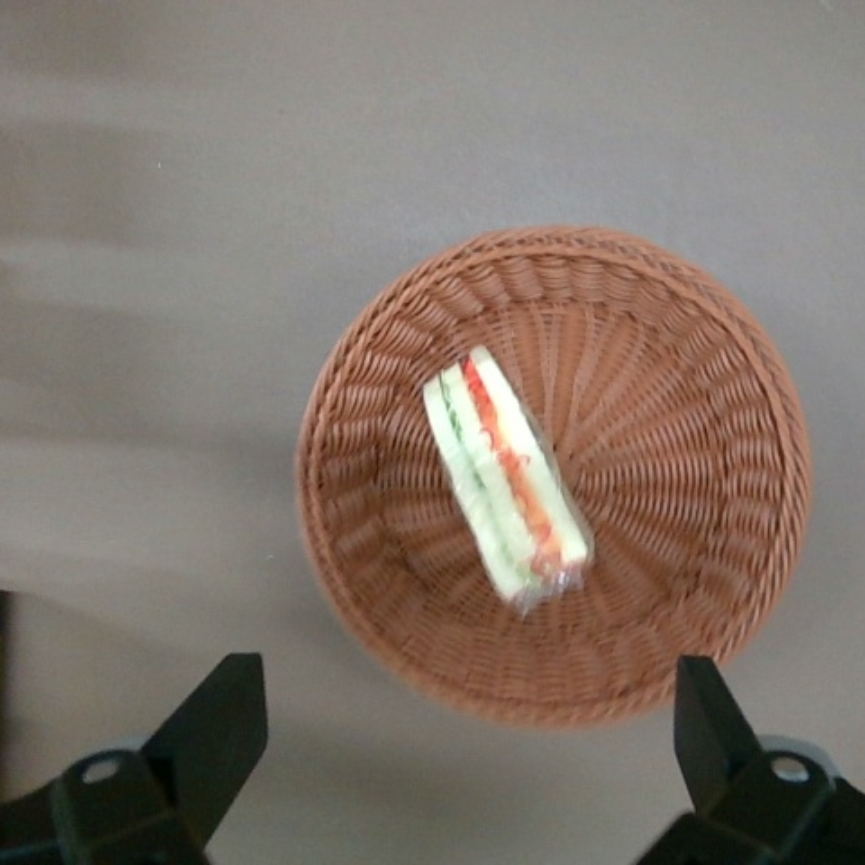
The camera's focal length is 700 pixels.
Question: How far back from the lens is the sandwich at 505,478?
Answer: Roughly 35.5 centimeters.

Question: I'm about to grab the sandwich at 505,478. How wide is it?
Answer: Roughly 5.3 centimeters.

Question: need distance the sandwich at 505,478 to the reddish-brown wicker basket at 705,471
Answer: Roughly 15.0 centimeters.

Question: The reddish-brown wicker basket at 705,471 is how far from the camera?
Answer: Roughly 44.0 centimeters.

